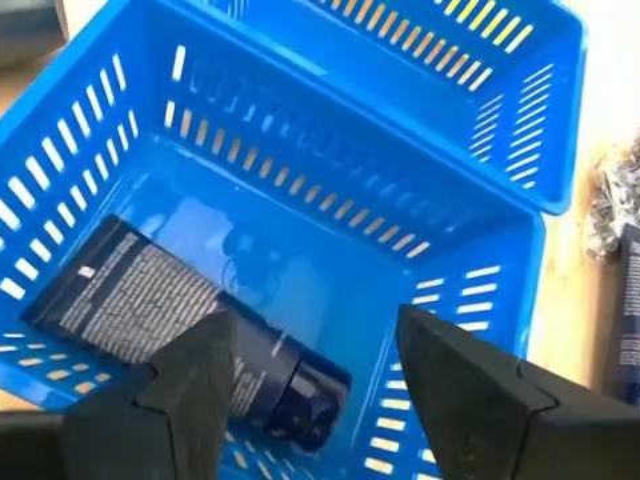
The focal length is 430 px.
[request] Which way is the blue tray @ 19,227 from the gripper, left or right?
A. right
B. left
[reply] B
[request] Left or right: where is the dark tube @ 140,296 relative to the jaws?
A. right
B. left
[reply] B
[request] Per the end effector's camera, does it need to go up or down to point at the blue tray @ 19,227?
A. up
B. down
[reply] A
